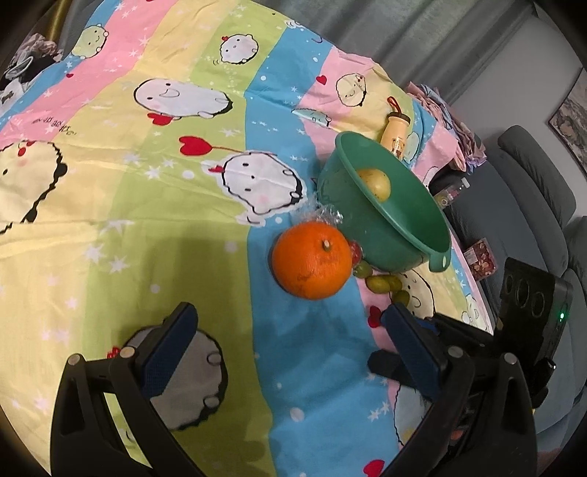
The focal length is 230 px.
Q: Say the depth of pixel [312, 257]. In centimetres, please.
A: 15.7 centimetres.
Q: So how far away from us is pixel [396, 264] in this picture in centimetres?
A: 22.5 centimetres.
Q: How far into the scene is pixel [222, 163], counting from the camera in centimetres?
A: 22.6 centimetres.
Q: I need to know which of pixel [128, 225] and pixel [276, 56] is farther from the camera.
A: Pixel [276, 56].
Q: If I'm looking through this camera, how far away is pixel [155, 244] in centimetres?
A: 14.2 centimetres.
Q: Could you estimate how far pixel [227, 194] is from the camera in centimetres?
A: 20.5 centimetres.
Q: What is the Euclidean distance between pixel [312, 257] and pixel [276, 56] in centimetres?
A: 43.7 centimetres.
Q: Pixel [128, 225] is how far from pixel [396, 264] in centimetres?
A: 25.4 centimetres.
